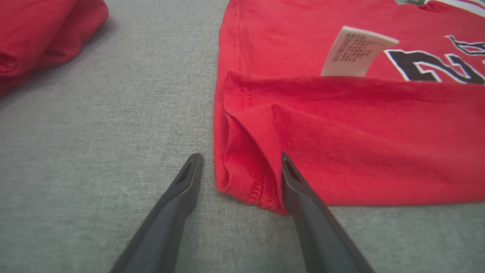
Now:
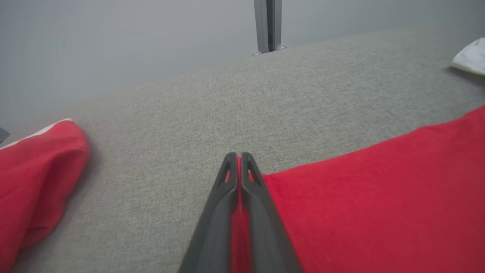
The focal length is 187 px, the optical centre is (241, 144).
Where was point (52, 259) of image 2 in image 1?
[66, 78]
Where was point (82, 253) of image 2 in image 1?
[97, 75]
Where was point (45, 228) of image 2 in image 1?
[63, 55]
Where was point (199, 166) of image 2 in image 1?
[209, 38]
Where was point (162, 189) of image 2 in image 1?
[174, 47]
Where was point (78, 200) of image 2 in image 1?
[94, 47]
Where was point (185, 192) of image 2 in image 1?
[195, 50]
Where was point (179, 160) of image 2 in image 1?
[191, 33]
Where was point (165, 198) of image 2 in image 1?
[176, 52]
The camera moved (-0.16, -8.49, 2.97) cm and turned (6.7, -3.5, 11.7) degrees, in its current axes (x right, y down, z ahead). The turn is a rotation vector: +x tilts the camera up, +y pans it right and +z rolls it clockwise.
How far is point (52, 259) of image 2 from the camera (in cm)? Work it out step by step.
Match in image 1: (66, 78)
Lens distortion: too large to triangulate
Depth ~ 11.8 cm
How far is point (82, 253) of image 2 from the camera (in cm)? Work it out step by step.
Match in image 1: (97, 75)
Lens distortion: too large to triangulate
Depth ~ 11.8 cm
